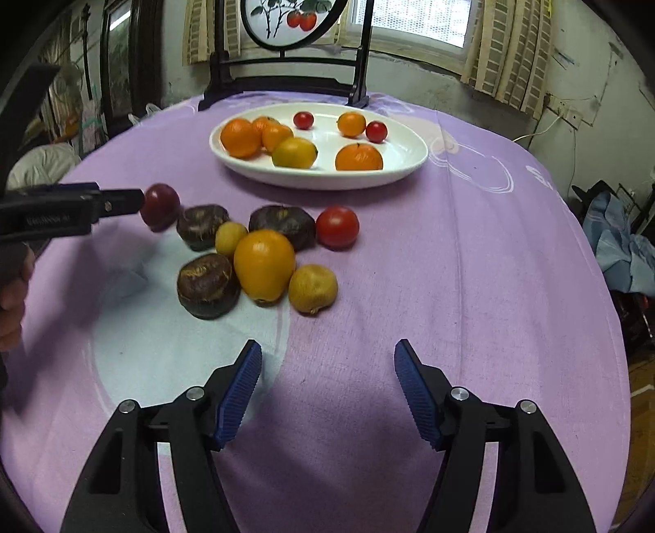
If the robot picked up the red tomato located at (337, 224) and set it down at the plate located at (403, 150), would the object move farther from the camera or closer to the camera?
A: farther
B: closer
A
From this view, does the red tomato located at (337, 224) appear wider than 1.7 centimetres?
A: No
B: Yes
B
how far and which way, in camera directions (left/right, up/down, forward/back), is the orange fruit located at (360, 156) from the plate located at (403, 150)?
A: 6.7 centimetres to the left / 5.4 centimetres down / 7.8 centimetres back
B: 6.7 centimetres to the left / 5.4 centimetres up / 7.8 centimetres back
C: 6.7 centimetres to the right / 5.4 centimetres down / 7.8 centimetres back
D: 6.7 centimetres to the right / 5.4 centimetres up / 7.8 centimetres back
A
